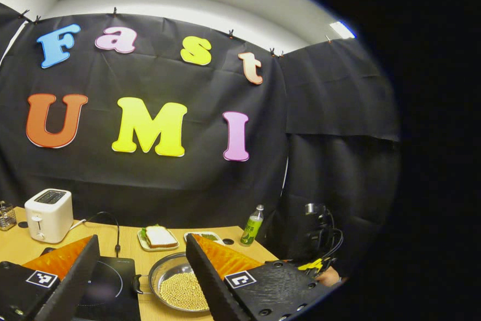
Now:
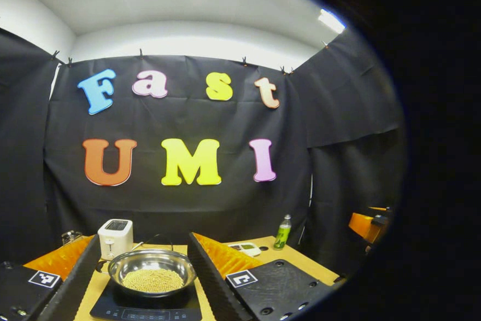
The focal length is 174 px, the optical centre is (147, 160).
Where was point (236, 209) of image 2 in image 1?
[198, 188]
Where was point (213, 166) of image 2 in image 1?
[176, 134]
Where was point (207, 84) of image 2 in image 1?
[183, 46]
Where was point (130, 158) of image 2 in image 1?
[79, 116]
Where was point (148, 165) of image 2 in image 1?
[99, 126]
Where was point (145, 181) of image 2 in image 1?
[92, 144]
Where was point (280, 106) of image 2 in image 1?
[263, 84]
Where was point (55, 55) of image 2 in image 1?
[23, 14]
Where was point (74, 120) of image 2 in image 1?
[25, 75]
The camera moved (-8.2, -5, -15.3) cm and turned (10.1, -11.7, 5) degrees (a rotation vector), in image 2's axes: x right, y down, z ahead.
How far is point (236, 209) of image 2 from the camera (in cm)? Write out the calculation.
In image 1: (198, 188)
Lens distortion: too large to triangulate
Depth by eye ~ 85.8 cm
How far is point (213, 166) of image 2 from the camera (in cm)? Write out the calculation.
In image 1: (176, 134)
Lens distortion: small
Corrected for the turn = (176, 134) rotated by (-10.1, 11.7, -5) degrees = (213, 160)
Parallax in y = 160 - 166 = -6 px, too small to triangulate
Depth by eye ~ 93.9 cm
